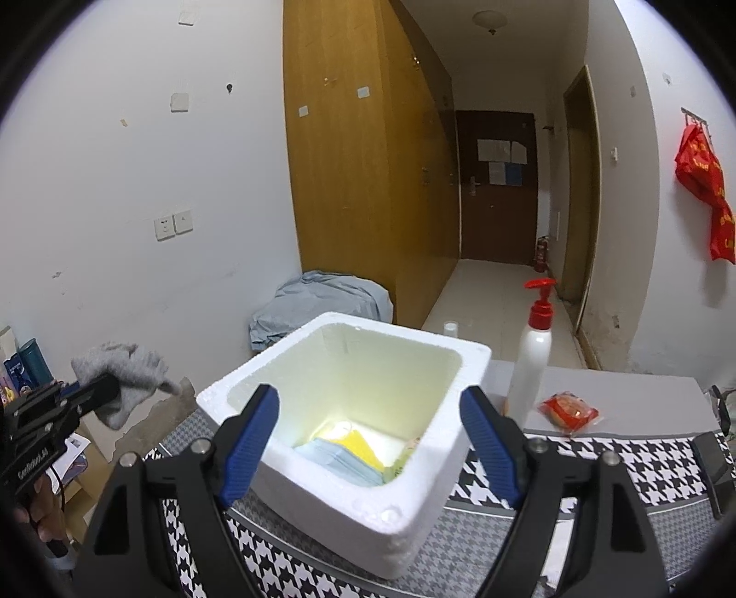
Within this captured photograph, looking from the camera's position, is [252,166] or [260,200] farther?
[260,200]

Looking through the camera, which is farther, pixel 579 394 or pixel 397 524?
pixel 579 394

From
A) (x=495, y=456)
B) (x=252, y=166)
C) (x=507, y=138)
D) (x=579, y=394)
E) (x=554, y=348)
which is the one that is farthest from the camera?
(x=507, y=138)

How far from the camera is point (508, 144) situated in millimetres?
2754

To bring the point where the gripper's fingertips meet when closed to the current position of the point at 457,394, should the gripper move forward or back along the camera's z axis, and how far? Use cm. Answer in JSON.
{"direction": "forward", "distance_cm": 4.6}

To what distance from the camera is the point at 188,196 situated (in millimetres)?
895

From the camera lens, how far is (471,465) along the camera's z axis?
0.279 metres

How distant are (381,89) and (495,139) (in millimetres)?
2618

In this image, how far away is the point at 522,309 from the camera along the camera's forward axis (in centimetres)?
223.9

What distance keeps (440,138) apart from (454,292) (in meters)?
1.500

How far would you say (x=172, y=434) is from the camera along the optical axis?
0.331 metres

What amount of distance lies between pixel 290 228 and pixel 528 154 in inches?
121.97

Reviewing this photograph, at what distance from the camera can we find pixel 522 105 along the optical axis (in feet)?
7.908

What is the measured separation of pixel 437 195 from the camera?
217.5cm

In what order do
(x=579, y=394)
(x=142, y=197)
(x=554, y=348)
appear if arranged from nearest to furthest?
(x=579, y=394)
(x=142, y=197)
(x=554, y=348)

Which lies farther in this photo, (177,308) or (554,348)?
(554,348)

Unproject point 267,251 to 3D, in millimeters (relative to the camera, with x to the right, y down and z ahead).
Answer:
(-524, -317, 1374)

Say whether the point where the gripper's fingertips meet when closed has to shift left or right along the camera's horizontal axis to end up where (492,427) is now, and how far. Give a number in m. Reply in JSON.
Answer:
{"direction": "right", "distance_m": 0.040}

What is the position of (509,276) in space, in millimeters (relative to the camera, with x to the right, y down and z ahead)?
(1652, -426, 2989)

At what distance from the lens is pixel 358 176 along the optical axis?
1.275 meters

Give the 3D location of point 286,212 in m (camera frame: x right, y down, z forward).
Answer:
(-0.455, -0.558, 1.454)

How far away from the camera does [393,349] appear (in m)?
0.259

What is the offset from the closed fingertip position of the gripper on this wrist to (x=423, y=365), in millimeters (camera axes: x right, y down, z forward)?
(48, 10, 116)

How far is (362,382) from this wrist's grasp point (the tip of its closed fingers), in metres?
0.175

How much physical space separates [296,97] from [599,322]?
2.240 metres

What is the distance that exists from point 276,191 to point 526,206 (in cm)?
309.0

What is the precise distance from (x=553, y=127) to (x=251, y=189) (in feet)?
10.403
